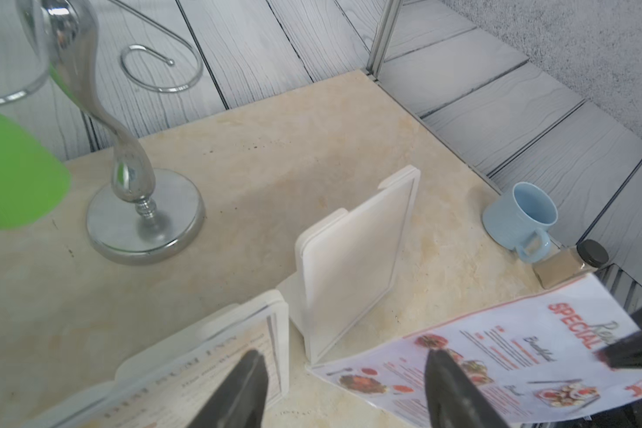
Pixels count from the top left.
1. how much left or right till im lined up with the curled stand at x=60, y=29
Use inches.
8.5 in left
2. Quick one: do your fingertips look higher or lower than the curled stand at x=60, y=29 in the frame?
lower
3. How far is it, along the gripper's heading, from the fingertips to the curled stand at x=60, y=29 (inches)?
7.6 in
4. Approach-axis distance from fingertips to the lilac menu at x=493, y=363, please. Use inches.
1.9 in
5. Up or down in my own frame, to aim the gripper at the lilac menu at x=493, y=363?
down
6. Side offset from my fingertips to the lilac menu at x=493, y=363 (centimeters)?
9.2 cm right
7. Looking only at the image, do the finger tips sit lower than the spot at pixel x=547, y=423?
no
